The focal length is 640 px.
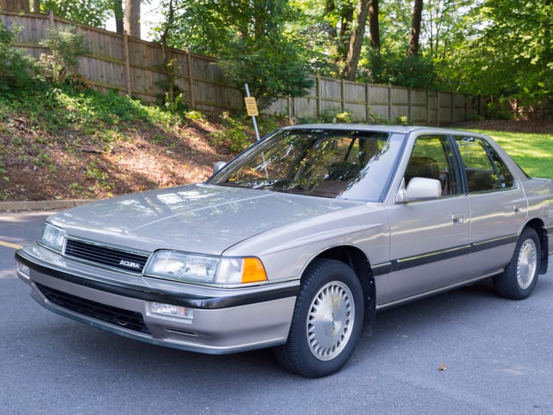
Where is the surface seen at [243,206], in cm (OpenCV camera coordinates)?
(-22, -1, 430)

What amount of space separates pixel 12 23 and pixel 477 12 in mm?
27415

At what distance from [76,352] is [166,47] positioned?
15509 mm

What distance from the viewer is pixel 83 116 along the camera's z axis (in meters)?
15.3

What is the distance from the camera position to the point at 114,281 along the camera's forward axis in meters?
3.68

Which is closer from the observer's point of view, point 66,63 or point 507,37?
point 66,63

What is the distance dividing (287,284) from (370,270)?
0.85m

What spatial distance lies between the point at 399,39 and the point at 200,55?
106 feet

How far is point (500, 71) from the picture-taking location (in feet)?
115

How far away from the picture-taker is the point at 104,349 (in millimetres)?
4441

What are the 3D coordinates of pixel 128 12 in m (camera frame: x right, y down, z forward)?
(-4.48, -5.89, 19.35)

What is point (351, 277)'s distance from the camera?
418 centimetres

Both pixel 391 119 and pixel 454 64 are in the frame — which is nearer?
pixel 391 119

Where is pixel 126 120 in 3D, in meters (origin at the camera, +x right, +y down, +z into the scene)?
(-3.85, -2.22, 16.39)

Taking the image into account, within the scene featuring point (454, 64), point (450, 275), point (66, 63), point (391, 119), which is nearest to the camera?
point (450, 275)

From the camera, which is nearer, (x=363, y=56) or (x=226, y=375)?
(x=226, y=375)

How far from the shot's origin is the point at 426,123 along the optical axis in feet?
113

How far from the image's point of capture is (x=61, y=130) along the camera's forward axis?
14.5 meters

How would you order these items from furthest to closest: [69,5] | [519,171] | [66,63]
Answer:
[69,5], [66,63], [519,171]

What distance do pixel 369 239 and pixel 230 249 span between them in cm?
114

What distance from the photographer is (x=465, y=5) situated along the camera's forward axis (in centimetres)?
4116

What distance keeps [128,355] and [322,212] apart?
1.64m

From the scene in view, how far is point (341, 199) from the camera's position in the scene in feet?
14.9
